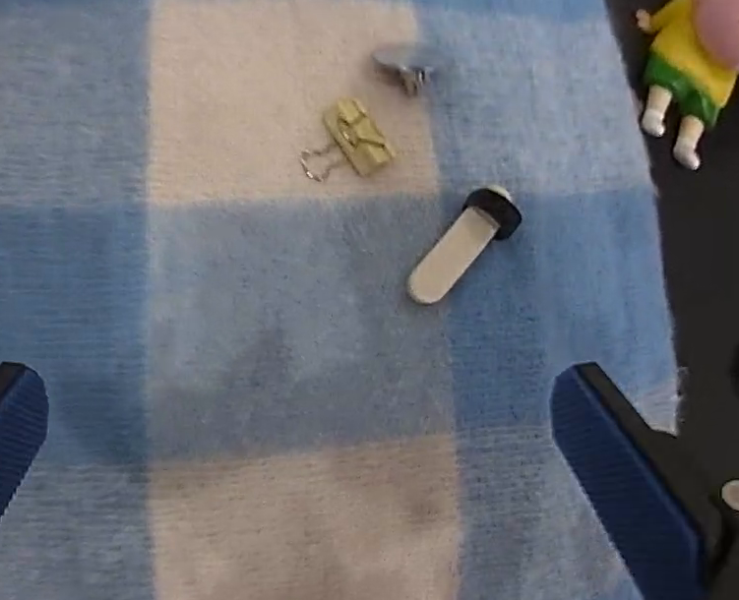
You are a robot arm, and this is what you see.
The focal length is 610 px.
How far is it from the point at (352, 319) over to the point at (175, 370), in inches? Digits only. 2.9
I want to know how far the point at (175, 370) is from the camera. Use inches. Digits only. 8.9
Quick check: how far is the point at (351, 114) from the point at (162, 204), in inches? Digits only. 3.5
